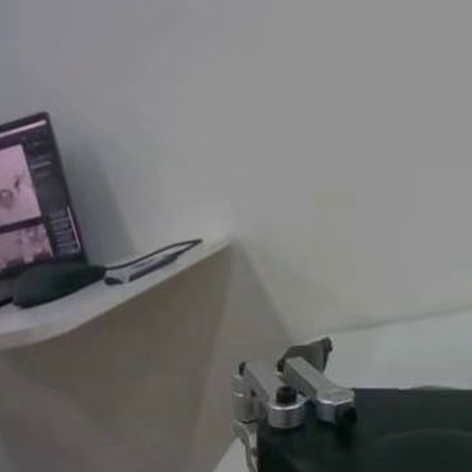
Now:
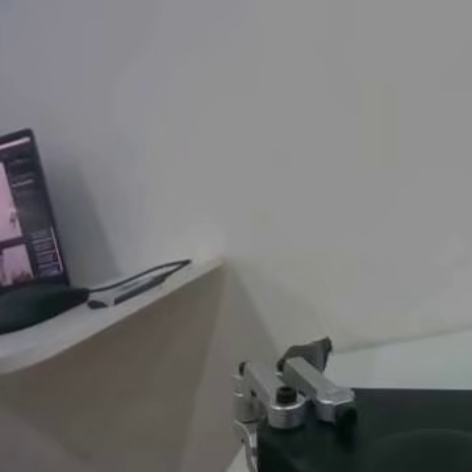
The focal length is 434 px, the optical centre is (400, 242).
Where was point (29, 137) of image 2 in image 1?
[45, 120]
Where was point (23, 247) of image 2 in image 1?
[42, 227]
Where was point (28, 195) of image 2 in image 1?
[45, 176]
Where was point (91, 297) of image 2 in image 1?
[107, 274]
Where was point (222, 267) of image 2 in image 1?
[231, 246]
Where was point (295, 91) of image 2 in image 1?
[301, 74]
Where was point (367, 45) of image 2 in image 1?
[372, 28]
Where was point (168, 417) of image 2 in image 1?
[183, 389]
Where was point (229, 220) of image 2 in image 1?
[238, 201]
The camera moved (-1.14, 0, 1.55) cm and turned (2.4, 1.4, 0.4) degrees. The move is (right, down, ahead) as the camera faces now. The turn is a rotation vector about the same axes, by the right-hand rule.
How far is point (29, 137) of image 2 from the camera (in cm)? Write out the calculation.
Same point in image 1: (45, 120)
Lens distortion: too large to triangulate
Depth ≈ 65.0 cm
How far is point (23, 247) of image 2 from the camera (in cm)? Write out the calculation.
Same point in image 1: (42, 227)
Lens distortion: too large to triangulate
Depth ≈ 67.9 cm
